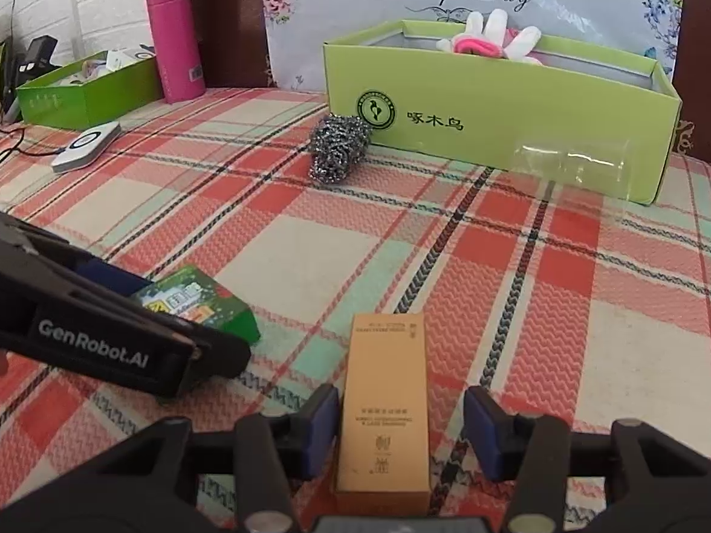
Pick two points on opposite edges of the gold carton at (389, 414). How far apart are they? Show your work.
Real span ≈ 2.6 cm
Edges: (341, 414), (427, 414)
Span in pixels = 427 - 341 = 86 px
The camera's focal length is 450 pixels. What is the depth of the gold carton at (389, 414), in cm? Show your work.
Depth = focal length · real span / span in pixels = 450 · 2.6 / 86 = 13.6 cm
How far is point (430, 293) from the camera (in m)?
0.23
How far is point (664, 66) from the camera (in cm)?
35.4
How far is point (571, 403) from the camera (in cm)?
18.1
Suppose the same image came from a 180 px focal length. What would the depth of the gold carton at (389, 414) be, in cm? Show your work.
Depth = focal length · real span / span in pixels = 180 · 2.6 / 86 = 5.4 cm
